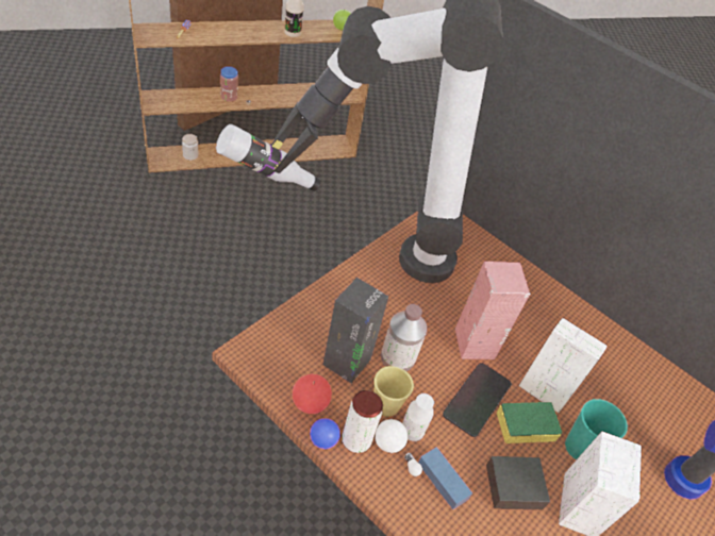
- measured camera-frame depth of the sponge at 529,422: 1.26 metres
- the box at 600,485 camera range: 1.05 metres
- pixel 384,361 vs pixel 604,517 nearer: pixel 604,517
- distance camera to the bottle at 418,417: 1.18 metres
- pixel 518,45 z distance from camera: 1.33 metres
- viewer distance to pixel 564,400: 1.29 metres
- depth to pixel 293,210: 2.76 metres
